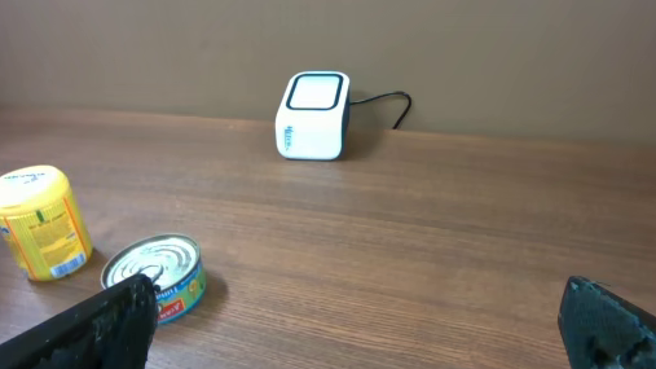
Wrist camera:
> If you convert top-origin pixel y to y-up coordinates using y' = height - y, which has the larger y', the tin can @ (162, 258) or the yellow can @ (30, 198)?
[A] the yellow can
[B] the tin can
[A] the yellow can
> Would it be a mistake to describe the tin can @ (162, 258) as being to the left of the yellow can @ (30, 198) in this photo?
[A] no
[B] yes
[B] yes
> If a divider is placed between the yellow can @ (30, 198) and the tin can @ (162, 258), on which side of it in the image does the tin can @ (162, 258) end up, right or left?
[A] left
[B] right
[B] right
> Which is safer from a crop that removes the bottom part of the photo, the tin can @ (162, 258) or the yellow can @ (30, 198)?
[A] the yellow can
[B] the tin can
[A] the yellow can
